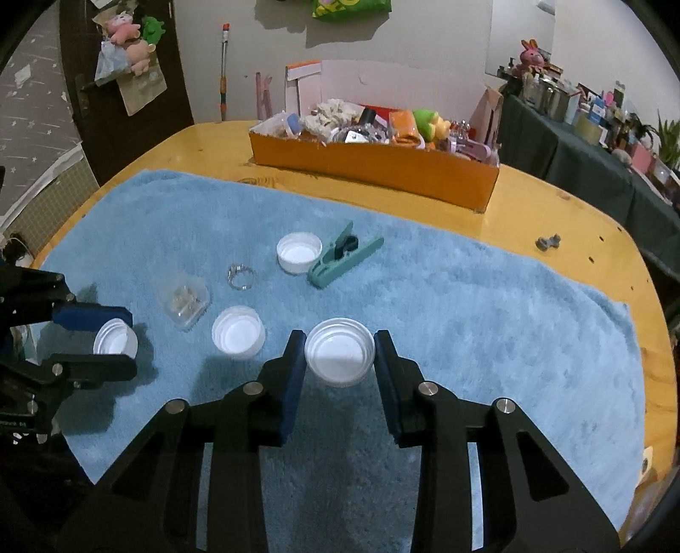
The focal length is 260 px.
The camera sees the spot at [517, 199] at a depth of 26.3cm.
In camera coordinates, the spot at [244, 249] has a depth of 20.1cm.
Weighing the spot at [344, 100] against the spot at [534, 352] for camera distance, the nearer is the spot at [534, 352].
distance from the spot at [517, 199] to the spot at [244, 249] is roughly 31.5cm
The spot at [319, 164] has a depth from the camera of 26.8cm.
